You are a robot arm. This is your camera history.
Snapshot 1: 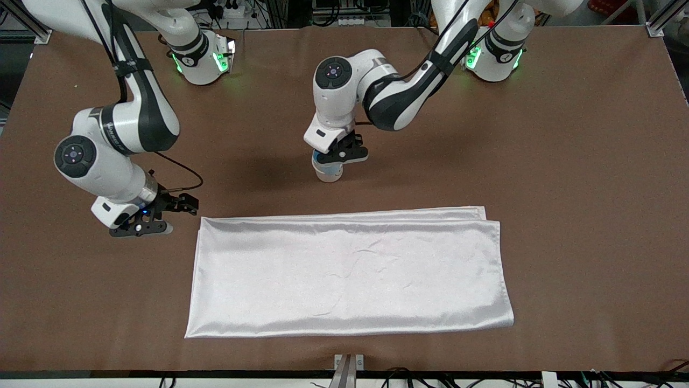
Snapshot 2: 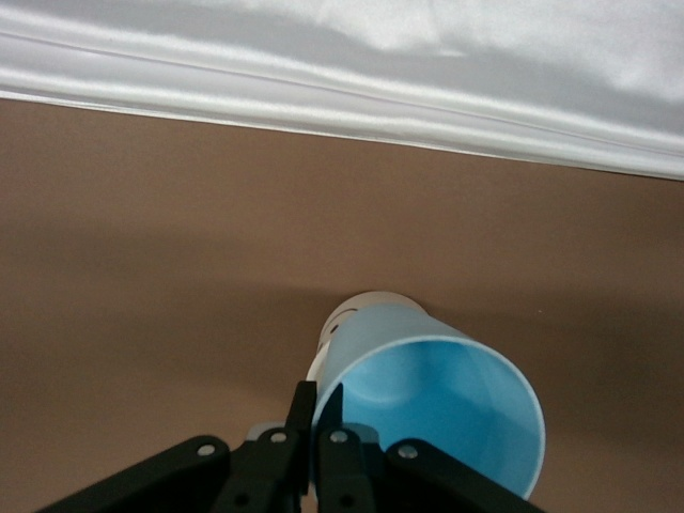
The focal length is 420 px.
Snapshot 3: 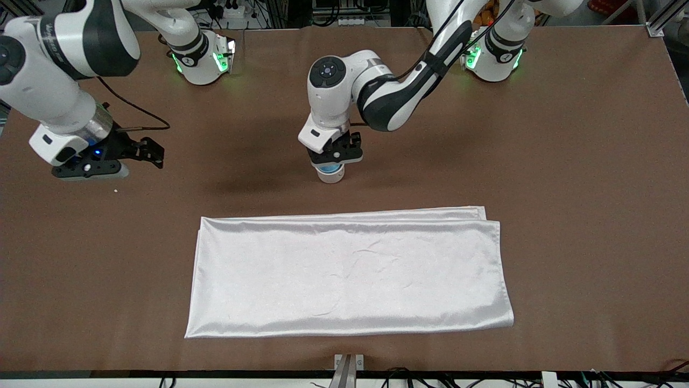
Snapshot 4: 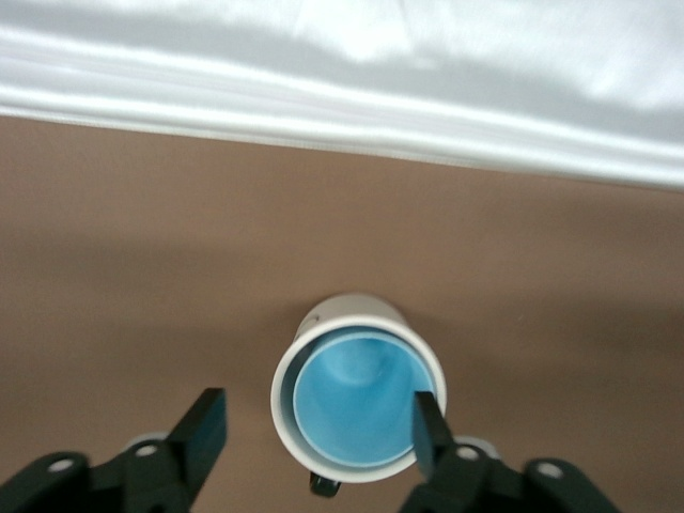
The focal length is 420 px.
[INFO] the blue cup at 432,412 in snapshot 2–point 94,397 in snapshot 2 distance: 0.26 m.
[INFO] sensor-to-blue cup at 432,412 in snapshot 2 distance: 0.19 m.
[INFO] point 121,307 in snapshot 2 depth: 0.30 m.
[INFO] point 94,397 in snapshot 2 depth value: 0.31 m.
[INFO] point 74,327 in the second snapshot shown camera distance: 0.30 m.
